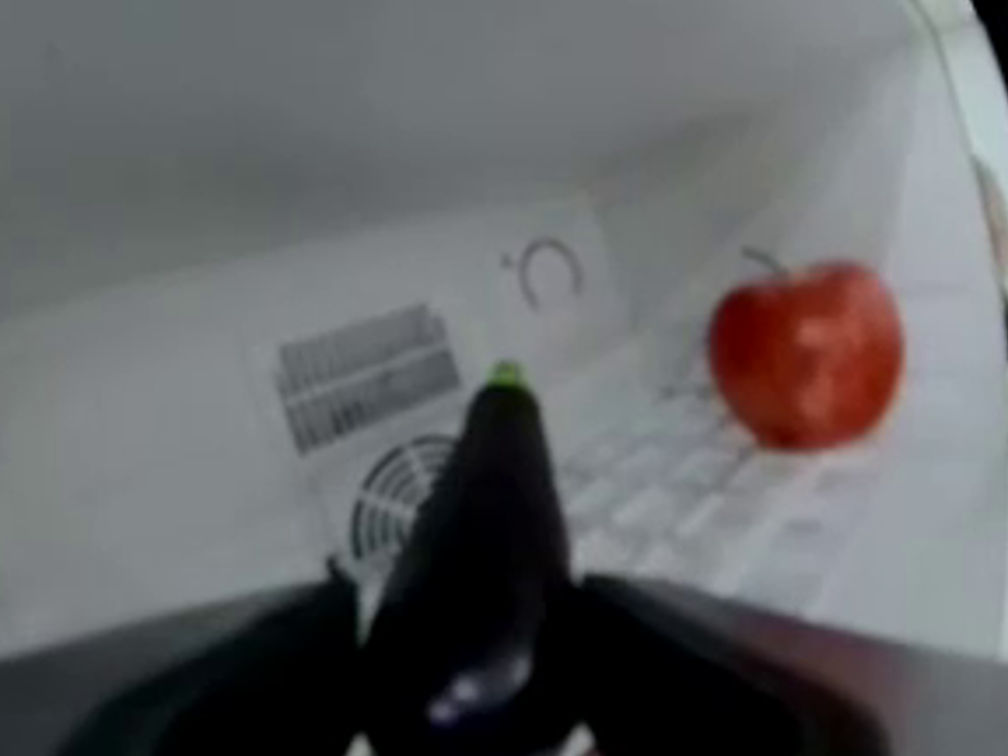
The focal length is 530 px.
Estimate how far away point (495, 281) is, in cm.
28.0
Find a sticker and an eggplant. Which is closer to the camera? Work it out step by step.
Sticker: pixel (369, 379), depth: about 23.6 cm
Eggplant: pixel (474, 572), depth: about 9.4 cm
Depths: 9.4 < 23.6
Answer: eggplant
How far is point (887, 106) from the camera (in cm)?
18.0
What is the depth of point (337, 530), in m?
0.216
